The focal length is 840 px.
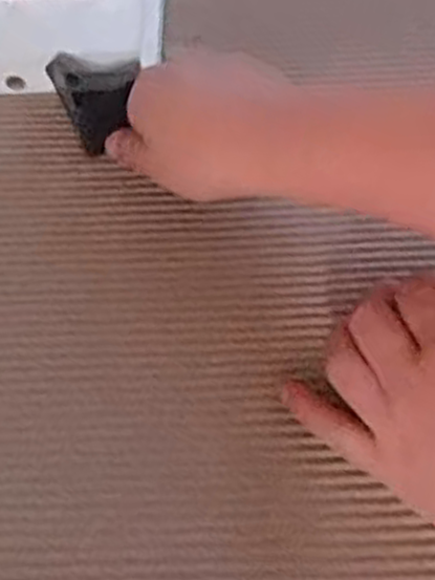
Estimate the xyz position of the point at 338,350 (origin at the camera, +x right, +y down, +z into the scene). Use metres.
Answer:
(0.053, 0.027, 0.368)

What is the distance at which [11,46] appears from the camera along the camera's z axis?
1.557ft

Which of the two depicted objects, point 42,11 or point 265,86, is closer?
point 265,86

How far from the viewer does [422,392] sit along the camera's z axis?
331 millimetres

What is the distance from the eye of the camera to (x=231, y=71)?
1.237ft

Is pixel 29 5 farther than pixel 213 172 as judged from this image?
Yes

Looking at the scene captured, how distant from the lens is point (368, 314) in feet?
1.195

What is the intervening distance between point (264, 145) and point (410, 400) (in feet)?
0.408

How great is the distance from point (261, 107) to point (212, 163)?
1.49 inches

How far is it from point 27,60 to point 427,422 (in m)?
0.305

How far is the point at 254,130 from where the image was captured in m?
0.364

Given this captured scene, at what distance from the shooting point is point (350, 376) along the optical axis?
361 mm

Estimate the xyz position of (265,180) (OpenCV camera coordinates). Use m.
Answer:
(0.022, -0.049, 0.369)

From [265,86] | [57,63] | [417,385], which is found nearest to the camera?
[417,385]

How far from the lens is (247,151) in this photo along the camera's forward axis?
1.208ft

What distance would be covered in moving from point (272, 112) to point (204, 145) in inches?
1.59

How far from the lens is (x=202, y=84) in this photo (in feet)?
1.258

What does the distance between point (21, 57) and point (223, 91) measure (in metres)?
0.160

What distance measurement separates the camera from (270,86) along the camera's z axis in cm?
36.7

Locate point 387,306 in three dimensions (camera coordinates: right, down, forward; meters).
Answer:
(0.075, 0.007, 0.367)

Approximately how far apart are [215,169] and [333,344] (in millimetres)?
97

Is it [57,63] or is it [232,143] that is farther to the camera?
[57,63]

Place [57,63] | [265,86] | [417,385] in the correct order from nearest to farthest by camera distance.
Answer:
[417,385], [265,86], [57,63]
